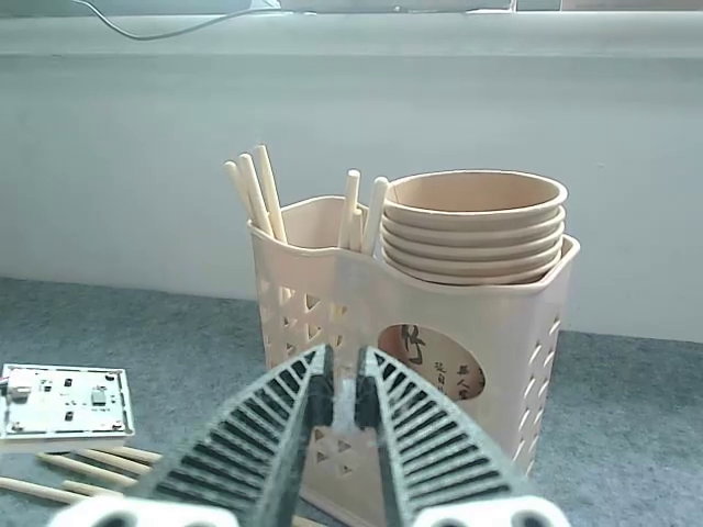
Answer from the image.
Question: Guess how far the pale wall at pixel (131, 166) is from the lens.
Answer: 51.3 cm.

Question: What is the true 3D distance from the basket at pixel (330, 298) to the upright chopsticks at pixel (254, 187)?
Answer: 6.5 cm.

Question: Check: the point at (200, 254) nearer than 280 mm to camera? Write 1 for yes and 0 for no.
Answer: 0

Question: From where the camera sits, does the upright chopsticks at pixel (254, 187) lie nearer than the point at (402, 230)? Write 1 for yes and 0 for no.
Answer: 0

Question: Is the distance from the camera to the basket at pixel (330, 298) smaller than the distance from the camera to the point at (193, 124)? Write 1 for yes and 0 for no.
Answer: 1

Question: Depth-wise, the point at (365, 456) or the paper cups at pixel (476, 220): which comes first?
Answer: The paper cups at pixel (476, 220).

